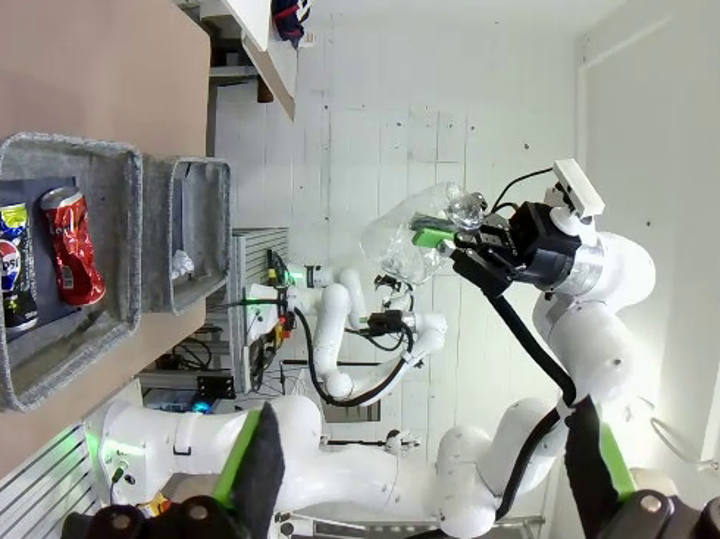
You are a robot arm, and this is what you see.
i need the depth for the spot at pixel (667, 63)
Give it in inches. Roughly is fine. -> 86in.
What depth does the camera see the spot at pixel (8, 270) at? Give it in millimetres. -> 389mm.
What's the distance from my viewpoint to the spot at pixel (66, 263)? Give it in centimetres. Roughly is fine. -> 52cm.
